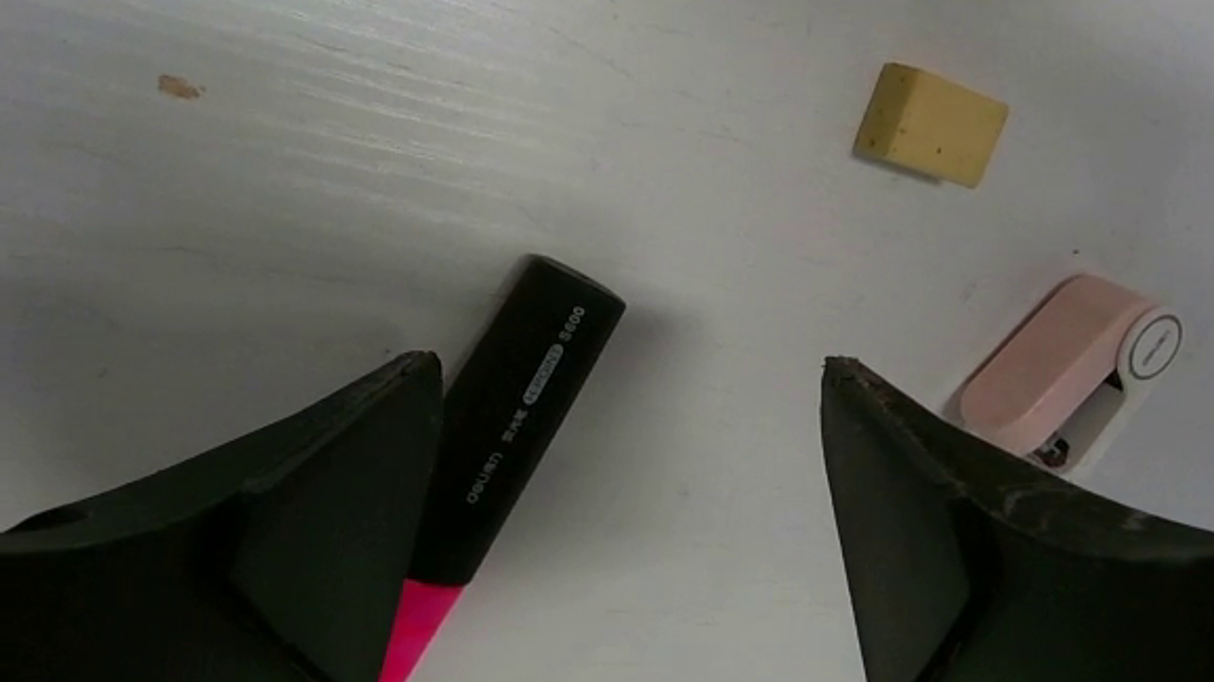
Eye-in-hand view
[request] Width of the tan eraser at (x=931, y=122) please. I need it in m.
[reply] 0.023 m
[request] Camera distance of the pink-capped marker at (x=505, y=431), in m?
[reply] 0.174 m
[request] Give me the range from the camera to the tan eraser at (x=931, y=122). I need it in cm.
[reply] 19.3 cm
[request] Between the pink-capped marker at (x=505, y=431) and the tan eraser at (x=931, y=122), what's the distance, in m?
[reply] 0.120 m
